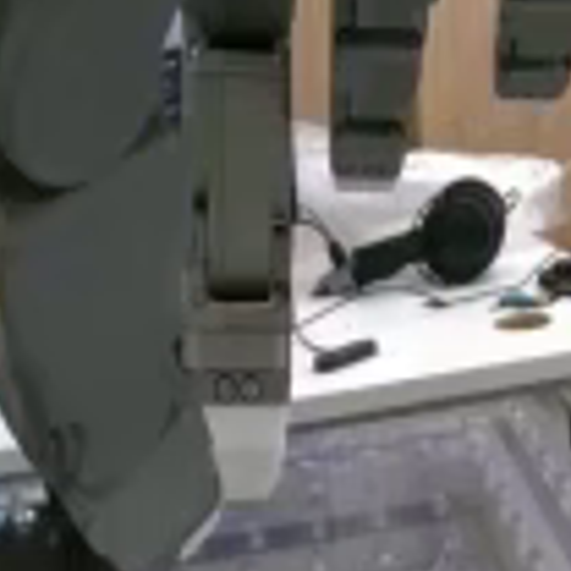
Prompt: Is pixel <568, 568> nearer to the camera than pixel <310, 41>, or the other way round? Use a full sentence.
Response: In the depth comparison of pixel <310, 41> and pixel <568, 568>, the closer one is pixel <568, 568>.

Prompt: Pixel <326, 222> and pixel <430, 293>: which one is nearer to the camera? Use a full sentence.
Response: For pixel <326, 222> versus pixel <430, 293>, closer to the camera is pixel <430, 293>.

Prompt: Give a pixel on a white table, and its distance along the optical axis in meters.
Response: <496, 348>, 0.69 m

